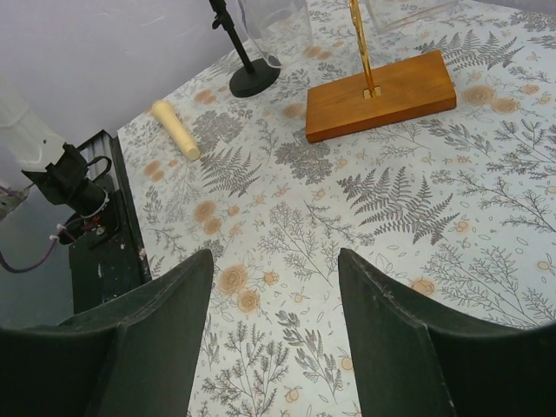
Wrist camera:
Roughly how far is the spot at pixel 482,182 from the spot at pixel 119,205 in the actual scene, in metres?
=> 0.598 m
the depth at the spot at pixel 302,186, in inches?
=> 19.2 in
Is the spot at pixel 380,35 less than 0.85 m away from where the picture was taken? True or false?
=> true
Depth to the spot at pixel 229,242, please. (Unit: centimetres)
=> 48.1 cm
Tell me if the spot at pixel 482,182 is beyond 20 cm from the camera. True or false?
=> true
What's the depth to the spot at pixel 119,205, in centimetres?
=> 64.9 cm
